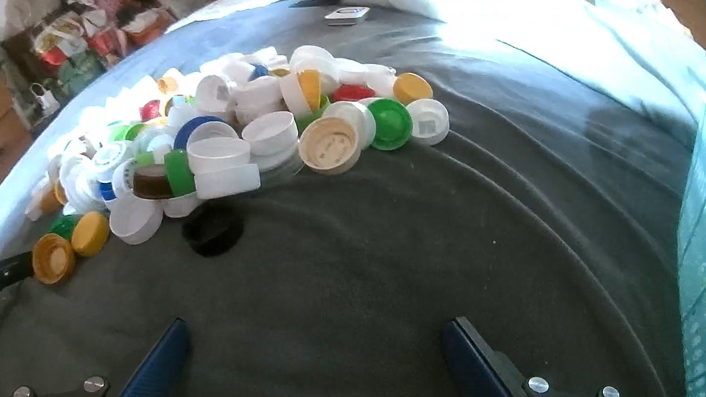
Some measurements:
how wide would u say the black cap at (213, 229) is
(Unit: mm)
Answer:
28 mm.
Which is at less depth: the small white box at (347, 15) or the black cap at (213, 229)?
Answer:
The black cap.
